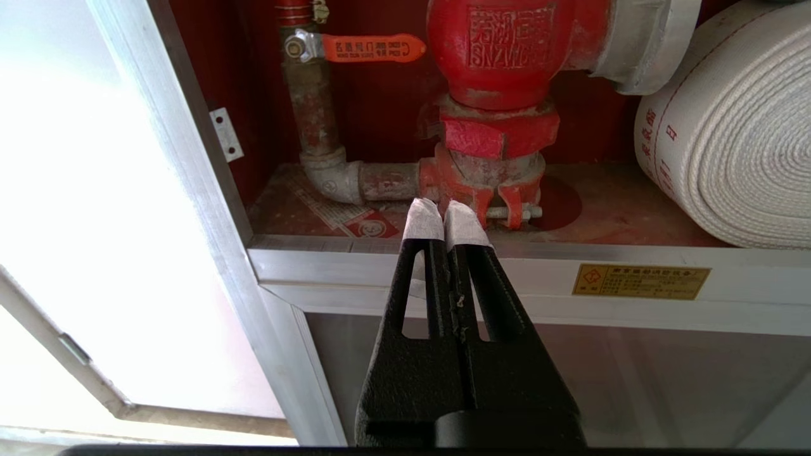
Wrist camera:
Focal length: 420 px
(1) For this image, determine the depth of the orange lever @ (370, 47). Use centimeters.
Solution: 27.5cm
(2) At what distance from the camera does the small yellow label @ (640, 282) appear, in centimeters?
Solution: 31.4cm
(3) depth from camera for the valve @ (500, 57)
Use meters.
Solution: 0.260m
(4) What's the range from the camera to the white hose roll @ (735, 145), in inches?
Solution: 11.0in
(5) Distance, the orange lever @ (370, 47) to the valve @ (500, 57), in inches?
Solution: 3.4in
